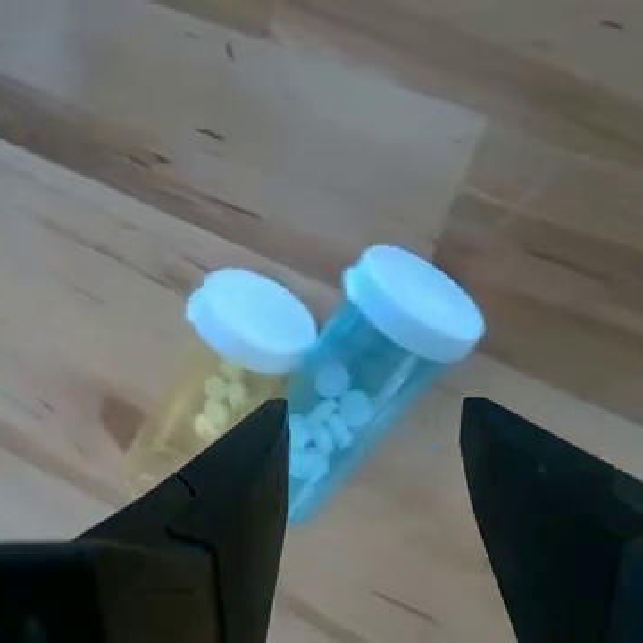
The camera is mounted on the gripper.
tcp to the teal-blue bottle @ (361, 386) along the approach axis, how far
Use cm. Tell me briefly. Still 1.5 cm.
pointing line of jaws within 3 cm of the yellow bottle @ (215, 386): no
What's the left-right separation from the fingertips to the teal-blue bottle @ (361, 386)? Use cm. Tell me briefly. Probably 0.4 cm to the left.
